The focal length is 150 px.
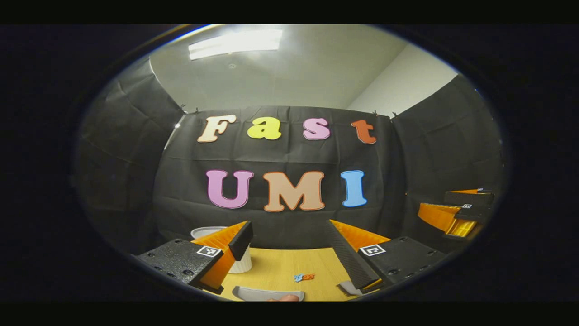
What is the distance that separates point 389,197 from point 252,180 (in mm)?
742

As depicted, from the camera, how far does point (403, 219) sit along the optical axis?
22.77 inches

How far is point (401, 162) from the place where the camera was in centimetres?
67.3

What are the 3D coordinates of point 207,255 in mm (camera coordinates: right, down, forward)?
(-47, 58, 58)

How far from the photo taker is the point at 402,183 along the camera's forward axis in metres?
0.644

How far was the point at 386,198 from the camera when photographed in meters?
0.652

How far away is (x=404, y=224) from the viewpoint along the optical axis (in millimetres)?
568

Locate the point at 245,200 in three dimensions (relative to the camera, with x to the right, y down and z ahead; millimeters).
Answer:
(-200, 185, 636)

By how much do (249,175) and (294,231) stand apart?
0.365 metres

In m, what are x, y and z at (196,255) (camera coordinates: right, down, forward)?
(-0.053, 0.059, 0.054)

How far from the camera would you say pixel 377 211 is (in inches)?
25.36

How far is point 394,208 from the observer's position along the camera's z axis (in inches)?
24.66

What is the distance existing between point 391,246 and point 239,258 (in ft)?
0.362

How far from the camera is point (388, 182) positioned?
669mm

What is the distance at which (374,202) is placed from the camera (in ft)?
2.133
